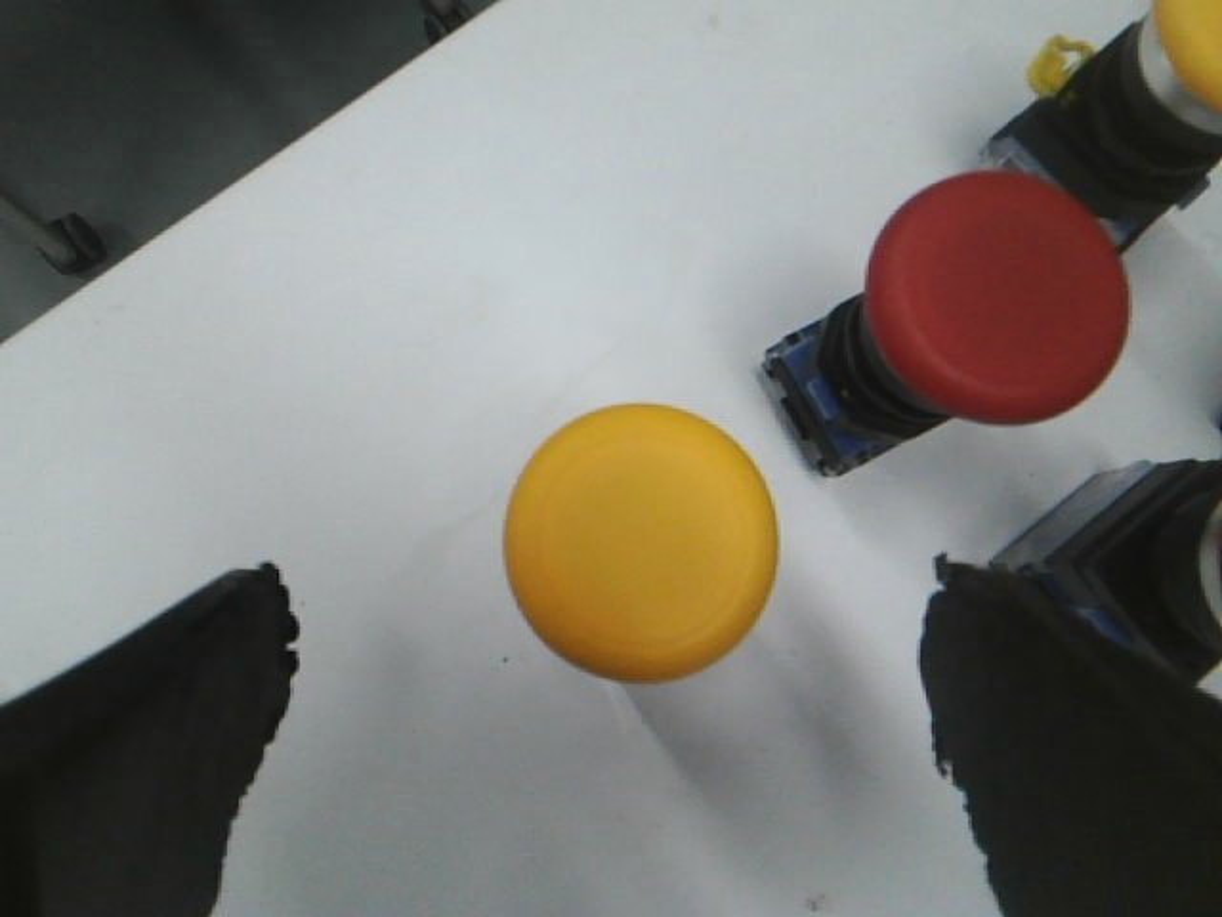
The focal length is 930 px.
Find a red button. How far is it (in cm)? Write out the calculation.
Location: (995, 281)
Edge pixels: (865, 298), (1127, 298)
Span in pixels = 1127 - 865 = 262 px
True span ≈ 3.7 cm
Depth = focal length × true span / span in pixels = 930 × 3.7 / 262 = 13.1 cm
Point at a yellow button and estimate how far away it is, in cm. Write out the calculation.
Location: (642, 520)
Edge pixels: (640, 405), (640, 681)
Span in pixels = 681 - 405 = 276 px
True span ≈ 3.7 cm
Depth = focal length × true span / span in pixels = 930 × 3.7 / 276 = 12.5 cm
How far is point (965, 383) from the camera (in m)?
0.132
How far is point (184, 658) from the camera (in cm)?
8.2
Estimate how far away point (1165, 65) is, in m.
0.154
